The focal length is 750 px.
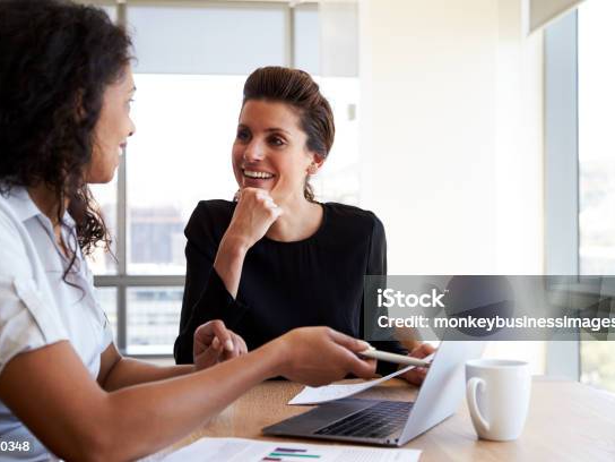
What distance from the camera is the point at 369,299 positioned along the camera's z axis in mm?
1987

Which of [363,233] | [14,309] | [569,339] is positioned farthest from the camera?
[569,339]

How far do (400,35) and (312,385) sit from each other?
132 inches

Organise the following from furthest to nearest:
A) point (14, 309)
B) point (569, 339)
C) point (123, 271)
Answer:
point (123, 271), point (569, 339), point (14, 309)

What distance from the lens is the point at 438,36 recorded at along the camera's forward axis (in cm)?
410

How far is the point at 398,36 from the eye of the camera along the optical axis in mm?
4094

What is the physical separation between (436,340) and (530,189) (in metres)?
0.97

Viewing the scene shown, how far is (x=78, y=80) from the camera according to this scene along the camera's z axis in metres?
1.00

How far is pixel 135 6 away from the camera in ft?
15.3

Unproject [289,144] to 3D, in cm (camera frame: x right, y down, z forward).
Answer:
(-5, -22, 195)

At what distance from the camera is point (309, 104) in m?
1.99

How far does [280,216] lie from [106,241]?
62 centimetres

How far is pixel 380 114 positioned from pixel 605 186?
47.8 inches

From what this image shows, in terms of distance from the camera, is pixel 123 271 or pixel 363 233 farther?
pixel 123 271

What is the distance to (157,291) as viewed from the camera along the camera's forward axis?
4700 mm

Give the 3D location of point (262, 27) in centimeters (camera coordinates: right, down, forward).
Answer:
(-28, -128, 476)

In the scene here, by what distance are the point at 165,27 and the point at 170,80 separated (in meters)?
0.32

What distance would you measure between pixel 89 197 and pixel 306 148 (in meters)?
0.74

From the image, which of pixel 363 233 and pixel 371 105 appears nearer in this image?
pixel 363 233

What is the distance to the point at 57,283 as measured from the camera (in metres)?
1.06

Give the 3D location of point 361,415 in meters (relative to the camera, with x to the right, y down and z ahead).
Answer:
(0.08, 0.29, 1.18)

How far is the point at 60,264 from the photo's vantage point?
3.56 ft
